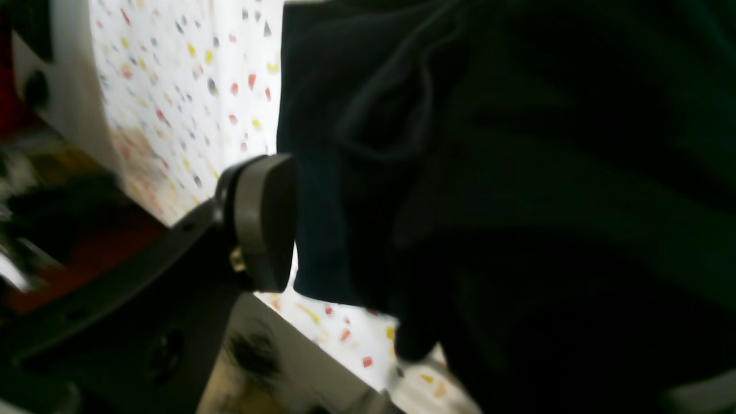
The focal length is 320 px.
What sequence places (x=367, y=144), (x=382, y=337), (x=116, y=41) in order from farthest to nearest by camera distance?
1. (x=116, y=41)
2. (x=382, y=337)
3. (x=367, y=144)

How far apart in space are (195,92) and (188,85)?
0.49 inches

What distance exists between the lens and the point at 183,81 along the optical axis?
28.5 cm

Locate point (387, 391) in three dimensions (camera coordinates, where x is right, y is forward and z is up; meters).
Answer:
(0.015, 0.245, -0.144)

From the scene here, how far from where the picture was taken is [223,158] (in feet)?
0.94

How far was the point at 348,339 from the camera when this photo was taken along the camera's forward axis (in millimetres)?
255

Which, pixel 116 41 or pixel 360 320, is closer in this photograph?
pixel 360 320

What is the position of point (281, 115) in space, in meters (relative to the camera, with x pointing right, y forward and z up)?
(-0.053, 0.192, 0.056)

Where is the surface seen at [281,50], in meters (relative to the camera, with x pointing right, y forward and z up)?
(-0.052, 0.188, 0.094)

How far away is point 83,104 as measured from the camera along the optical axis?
1.442 feet

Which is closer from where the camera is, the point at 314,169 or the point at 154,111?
the point at 314,169

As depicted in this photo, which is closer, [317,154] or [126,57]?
[317,154]

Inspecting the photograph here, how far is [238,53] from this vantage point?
9.13 inches

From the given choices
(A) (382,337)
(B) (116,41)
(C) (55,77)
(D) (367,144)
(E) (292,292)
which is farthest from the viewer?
(C) (55,77)

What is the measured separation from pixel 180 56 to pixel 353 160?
0.22 metres

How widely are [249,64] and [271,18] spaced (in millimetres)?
39

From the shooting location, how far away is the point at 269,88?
225 millimetres

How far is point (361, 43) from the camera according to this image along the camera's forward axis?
0.15m

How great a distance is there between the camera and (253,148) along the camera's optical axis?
25.7cm

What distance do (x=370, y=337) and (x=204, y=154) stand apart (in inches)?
8.90

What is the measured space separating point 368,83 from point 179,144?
0.848 feet

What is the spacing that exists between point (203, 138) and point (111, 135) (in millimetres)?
223

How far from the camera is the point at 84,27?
1.195ft
